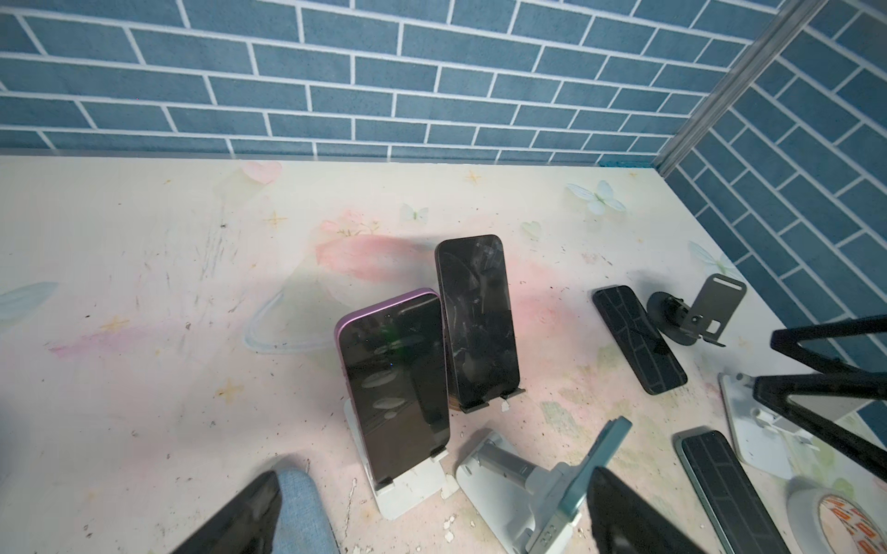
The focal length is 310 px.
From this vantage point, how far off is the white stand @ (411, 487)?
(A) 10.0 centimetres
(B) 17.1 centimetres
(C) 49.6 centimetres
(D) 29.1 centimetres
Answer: D
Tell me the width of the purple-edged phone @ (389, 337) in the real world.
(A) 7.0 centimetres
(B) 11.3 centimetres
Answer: A
